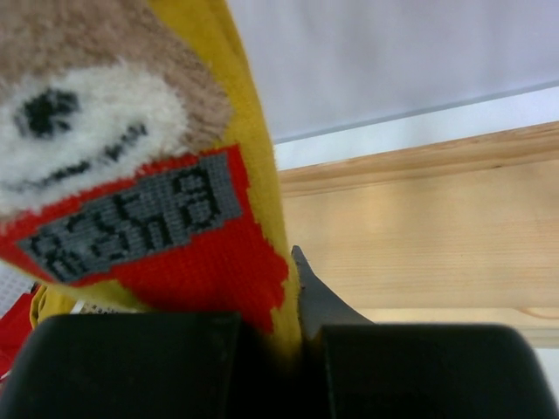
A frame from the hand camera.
- extra camera distance the surface at [415, 65] compared to the surface at [488, 318] (mm): 236
- the surface at [117, 24] depth (mm): 49
- the surface at [265, 278] depth (mm): 68
- distance from the surface at [415, 65] to the surface at [265, 278] (mm): 552
- the surface at [352, 140] camera distance (mm): 580
- depth reading for the surface at [376, 294] (mm): 388
- d(the surface at [292, 28], the surface at [117, 24]) (mm): 523
- the surface at [292, 28] distance from viewpoint (mm): 509
